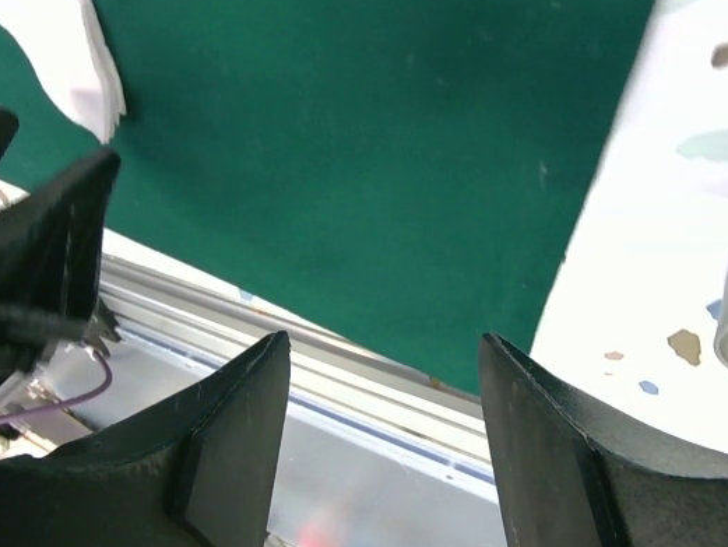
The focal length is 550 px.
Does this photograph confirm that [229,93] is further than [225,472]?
Yes

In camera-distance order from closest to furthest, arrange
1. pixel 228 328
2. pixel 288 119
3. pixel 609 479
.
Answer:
pixel 609 479 → pixel 288 119 → pixel 228 328

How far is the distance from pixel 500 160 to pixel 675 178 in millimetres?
52

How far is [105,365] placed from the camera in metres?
0.581

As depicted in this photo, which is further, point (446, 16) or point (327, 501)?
point (327, 501)

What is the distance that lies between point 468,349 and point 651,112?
141mm

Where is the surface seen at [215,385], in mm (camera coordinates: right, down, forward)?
(-28, 21, 106)

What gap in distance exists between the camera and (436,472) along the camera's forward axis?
14.60 inches

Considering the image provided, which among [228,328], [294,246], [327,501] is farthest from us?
[327,501]

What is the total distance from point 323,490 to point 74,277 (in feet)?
1.242

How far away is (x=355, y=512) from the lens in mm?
533

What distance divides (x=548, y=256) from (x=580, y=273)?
13mm

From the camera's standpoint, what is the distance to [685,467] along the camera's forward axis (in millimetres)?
59

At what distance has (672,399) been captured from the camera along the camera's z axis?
0.216 meters

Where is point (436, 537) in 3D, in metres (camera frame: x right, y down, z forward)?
(0.063, 0.228, 0.467)

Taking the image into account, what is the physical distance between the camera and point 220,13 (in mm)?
199

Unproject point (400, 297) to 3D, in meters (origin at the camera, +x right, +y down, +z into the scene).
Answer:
(0.017, 0.011, 0.258)

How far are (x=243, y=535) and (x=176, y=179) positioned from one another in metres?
0.222

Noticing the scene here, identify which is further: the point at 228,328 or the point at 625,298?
the point at 228,328

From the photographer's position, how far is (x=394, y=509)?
470 mm

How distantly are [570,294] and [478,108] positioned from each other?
3.19 inches

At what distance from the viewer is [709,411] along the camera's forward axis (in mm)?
210

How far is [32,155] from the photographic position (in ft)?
1.173
